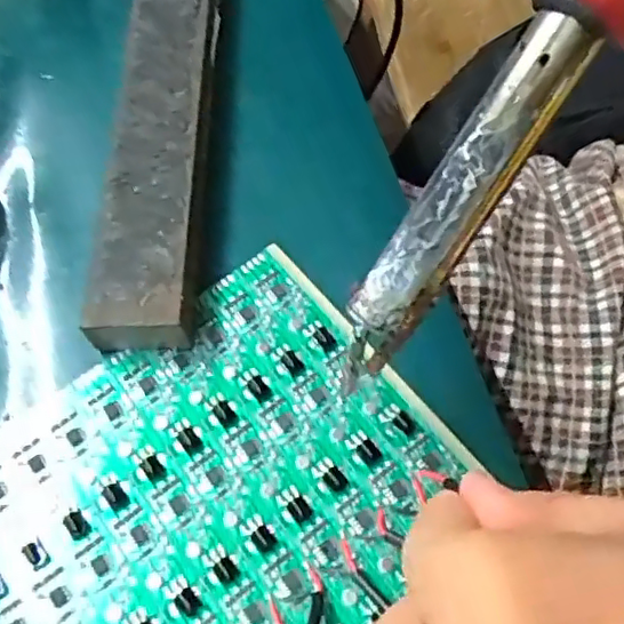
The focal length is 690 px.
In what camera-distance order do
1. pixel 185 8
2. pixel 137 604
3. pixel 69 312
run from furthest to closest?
pixel 185 8
pixel 69 312
pixel 137 604

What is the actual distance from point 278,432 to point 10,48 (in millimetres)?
207

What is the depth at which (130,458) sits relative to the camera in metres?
0.211

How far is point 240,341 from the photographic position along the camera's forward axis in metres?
0.229

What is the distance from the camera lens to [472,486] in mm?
178

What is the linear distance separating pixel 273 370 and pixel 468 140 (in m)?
0.100

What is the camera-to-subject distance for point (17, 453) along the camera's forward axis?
0.699ft

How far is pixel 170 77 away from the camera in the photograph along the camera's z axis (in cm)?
25.6

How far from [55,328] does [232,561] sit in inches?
3.86

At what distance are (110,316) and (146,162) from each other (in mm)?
59

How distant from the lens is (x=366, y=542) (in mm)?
200

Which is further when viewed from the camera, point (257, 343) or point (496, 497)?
point (257, 343)

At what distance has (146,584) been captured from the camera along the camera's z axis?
195 mm

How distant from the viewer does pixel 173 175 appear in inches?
9.28

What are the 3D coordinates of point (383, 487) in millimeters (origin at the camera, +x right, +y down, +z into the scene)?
(21, 52, 207)

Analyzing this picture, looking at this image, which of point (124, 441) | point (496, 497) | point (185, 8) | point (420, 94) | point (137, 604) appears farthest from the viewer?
point (420, 94)

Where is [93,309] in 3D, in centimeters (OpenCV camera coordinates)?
(-6.9, -0.1, 21.4)

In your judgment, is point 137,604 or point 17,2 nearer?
point 137,604

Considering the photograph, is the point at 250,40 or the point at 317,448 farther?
the point at 250,40

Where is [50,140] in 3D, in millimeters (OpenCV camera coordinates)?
(-103, -68, 268)

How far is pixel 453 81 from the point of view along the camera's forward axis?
55.5cm

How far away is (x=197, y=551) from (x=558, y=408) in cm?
17.0

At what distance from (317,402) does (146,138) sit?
112mm
